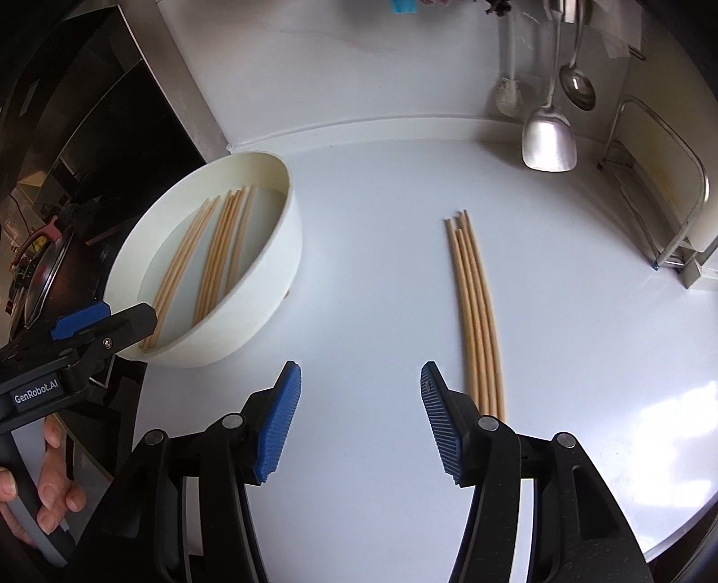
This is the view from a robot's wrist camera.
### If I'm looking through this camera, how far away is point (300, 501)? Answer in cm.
18.1 centimeters

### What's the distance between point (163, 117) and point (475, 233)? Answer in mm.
473 millimeters

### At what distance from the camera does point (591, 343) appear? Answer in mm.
192 millimeters

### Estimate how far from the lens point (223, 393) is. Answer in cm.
23.8 centimeters

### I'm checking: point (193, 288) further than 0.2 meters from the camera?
yes

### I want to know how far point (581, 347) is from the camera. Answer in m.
0.194 meters

